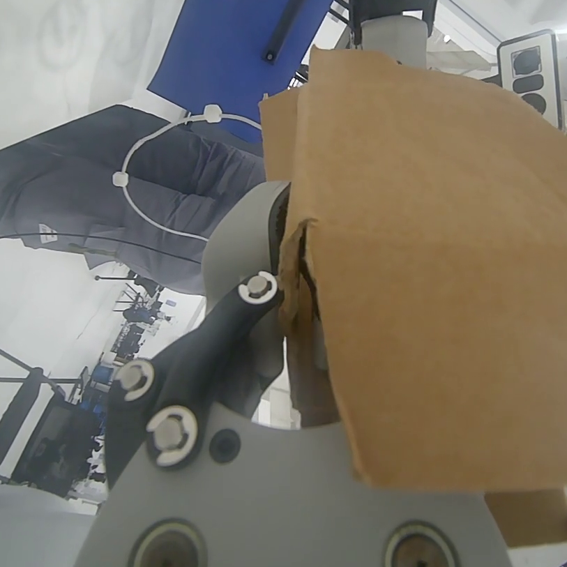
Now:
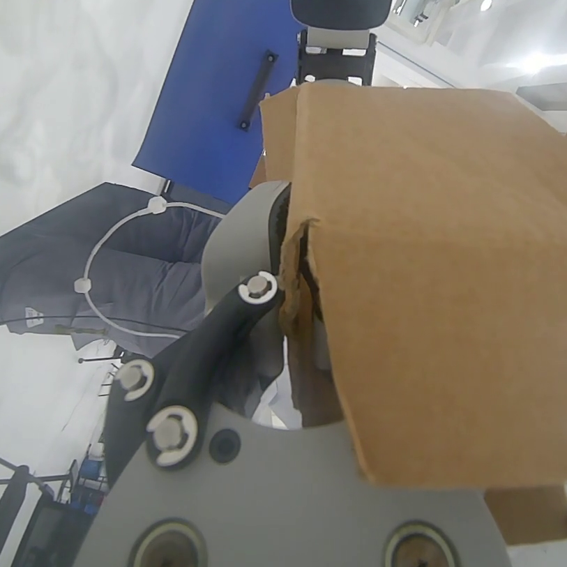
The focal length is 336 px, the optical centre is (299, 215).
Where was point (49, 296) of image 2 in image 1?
[61, 215]
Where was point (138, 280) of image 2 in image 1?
[150, 209]
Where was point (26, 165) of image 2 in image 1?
[26, 74]
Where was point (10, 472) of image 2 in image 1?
[25, 372]
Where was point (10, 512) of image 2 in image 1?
[24, 408]
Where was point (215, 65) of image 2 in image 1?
out of view
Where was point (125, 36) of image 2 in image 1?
out of view
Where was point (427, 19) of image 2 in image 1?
out of view
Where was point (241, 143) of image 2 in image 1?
[265, 76]
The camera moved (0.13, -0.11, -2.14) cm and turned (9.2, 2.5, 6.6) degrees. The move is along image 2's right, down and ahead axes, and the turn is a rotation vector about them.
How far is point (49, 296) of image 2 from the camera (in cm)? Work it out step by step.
Same point in image 1: (61, 215)
Lens distortion: too large to triangulate
Depth ≈ 62.6 cm
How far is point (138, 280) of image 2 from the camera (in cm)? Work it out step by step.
Same point in image 1: (150, 209)
Lens distortion: small
With the camera's turn undone = (150, 209) rotated by (-9.2, -2.5, -6.6) degrees = (133, 282)
Shift in x = 133 - 138 = -5 px, too small to triangulate
Depth ≈ 74.3 cm
